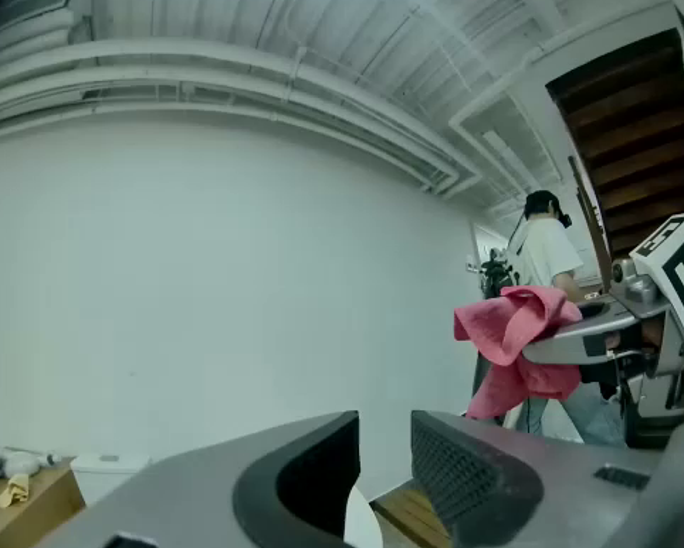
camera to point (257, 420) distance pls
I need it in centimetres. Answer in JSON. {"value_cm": 91.2}
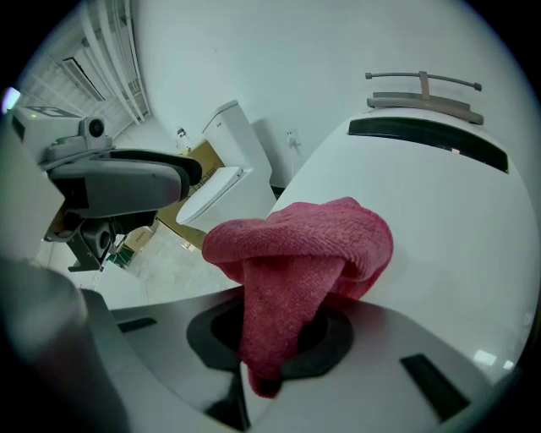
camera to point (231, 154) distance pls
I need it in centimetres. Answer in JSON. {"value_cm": 66.9}
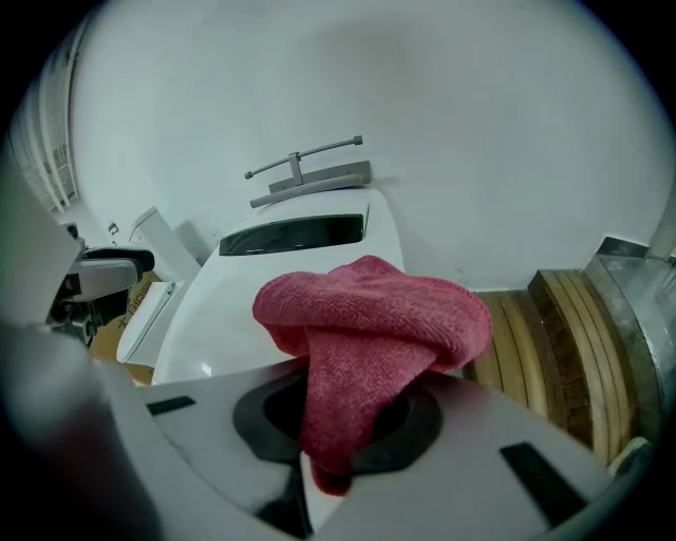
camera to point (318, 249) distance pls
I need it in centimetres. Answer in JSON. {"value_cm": 20.3}
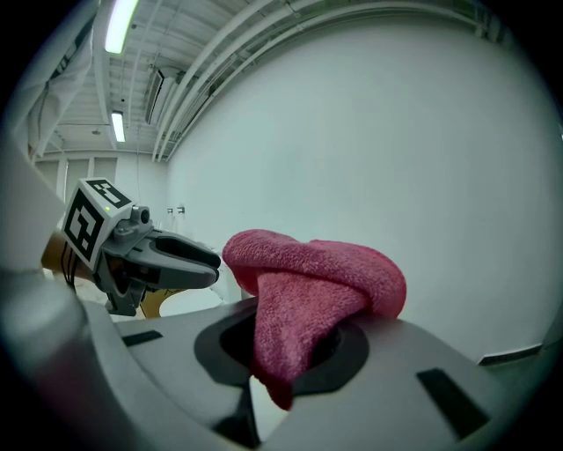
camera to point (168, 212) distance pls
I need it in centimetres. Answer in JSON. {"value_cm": 285.5}
